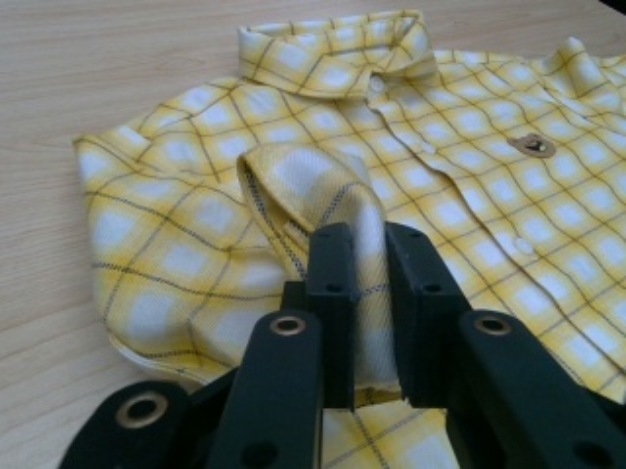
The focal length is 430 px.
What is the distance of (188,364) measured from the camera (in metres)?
0.149

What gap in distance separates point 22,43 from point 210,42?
0.384ft

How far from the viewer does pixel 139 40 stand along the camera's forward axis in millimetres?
293

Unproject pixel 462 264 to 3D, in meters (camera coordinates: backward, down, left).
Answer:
(-0.205, 0.015, -0.073)

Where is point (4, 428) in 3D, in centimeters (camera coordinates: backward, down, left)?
(-13.7, 6.3, 9.9)

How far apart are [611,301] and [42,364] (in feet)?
0.800

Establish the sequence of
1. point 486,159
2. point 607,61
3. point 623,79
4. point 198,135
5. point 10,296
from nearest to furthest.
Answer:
point 10,296, point 198,135, point 486,159, point 623,79, point 607,61

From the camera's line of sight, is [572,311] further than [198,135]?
No

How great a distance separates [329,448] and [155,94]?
8.61 inches

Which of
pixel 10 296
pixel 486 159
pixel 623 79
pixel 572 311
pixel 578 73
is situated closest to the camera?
pixel 10 296

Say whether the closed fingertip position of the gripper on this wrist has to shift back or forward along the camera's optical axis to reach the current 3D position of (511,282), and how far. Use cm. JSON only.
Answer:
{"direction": "forward", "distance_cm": 8.8}

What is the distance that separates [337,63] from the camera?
0.270 m

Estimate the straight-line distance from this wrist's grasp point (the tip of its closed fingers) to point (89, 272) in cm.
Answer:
12.2

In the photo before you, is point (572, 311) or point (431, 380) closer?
point (431, 380)

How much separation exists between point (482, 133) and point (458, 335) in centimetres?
24.2

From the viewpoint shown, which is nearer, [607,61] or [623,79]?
[623,79]

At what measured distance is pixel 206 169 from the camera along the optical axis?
222 millimetres

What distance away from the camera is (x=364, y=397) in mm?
100

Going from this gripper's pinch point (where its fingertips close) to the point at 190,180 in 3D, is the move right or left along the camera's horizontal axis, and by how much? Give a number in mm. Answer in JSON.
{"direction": "left", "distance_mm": 69}

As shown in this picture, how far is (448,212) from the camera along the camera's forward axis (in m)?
0.228

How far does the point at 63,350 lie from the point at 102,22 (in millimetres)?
249

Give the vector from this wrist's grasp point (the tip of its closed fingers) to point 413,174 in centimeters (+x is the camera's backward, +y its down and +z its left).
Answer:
(-12.8, -4.2, -4.6)

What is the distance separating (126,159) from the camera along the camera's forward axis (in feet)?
0.671

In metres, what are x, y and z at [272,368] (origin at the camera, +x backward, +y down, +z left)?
(-0.063, 0.020, 0.006)

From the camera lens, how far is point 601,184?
0.857 feet

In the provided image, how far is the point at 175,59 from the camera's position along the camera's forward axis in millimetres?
284

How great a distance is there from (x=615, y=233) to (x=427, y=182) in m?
0.108
